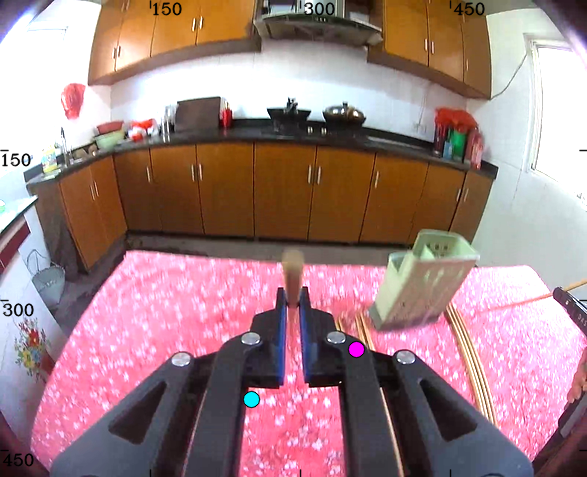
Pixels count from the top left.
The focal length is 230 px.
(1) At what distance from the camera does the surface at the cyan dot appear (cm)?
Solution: 21 cm
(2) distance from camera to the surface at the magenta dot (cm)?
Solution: 7 cm
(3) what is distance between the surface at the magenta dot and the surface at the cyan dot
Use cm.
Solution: 21 cm
